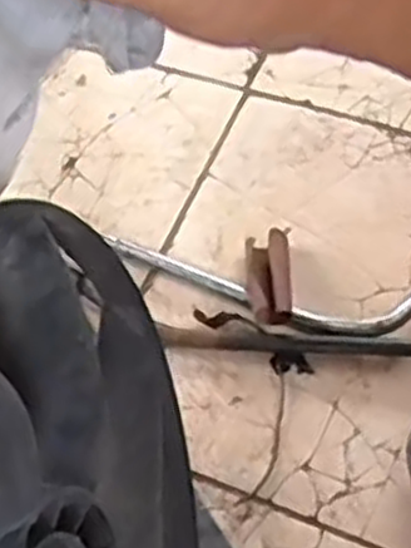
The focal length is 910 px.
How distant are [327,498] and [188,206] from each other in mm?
316

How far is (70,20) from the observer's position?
33.3 cm

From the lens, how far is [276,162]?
91.0 cm

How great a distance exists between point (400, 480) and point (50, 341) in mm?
376

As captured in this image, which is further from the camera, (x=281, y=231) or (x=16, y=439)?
(x=281, y=231)

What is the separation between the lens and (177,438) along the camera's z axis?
0.68m

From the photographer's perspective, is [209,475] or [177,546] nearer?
[177,546]

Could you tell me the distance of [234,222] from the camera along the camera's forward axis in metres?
0.89

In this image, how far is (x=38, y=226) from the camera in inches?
18.85

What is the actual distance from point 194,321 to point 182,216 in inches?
4.77

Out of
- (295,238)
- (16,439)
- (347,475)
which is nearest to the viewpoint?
(16,439)

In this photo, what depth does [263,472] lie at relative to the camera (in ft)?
2.53

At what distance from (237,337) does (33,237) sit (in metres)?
0.38

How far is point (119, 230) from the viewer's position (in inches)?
35.32

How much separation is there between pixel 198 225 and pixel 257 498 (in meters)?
0.28

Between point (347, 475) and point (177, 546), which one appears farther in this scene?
point (347, 475)

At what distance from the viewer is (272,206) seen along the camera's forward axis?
892 millimetres

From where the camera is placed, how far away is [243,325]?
2.720ft

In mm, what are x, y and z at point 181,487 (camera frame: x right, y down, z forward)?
(-19, 161, 690)

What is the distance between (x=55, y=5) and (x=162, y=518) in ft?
1.47

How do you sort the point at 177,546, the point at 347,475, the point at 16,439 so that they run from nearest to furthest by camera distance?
the point at 16,439 < the point at 177,546 < the point at 347,475

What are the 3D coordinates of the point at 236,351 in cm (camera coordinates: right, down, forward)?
(2.8, 7.0, 82.4)

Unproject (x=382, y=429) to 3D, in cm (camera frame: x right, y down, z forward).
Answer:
(15.0, 13.2, 77.7)
